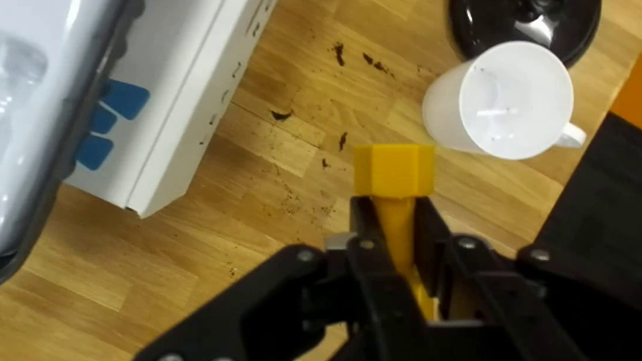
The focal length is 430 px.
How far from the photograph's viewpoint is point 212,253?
1.144 ft

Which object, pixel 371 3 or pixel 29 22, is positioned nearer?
pixel 29 22

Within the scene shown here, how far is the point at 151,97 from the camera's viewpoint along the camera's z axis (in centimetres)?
21.9

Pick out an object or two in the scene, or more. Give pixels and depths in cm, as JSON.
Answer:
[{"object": "dark round lid", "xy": [528, 3], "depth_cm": 32.6}, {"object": "small yellow-orange peg", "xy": [394, 170], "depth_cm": 16.1}]

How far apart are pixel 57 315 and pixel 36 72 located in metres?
0.238

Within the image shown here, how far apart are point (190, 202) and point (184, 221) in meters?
0.016

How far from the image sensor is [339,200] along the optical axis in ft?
1.168

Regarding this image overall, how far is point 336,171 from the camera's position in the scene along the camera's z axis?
353 mm

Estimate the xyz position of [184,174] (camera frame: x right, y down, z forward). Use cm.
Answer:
(-9.2, -0.4, 29.1)

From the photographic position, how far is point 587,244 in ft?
3.916

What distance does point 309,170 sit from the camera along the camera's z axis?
351mm

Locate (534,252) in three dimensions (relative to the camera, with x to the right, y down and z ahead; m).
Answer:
(0.059, 0.020, 0.121)

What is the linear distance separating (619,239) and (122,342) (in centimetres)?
129.9

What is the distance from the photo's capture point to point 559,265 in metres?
0.116

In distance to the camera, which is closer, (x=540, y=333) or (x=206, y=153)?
(x=540, y=333)

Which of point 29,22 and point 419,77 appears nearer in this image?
point 29,22

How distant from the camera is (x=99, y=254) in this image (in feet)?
1.110

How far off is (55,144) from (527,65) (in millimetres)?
274
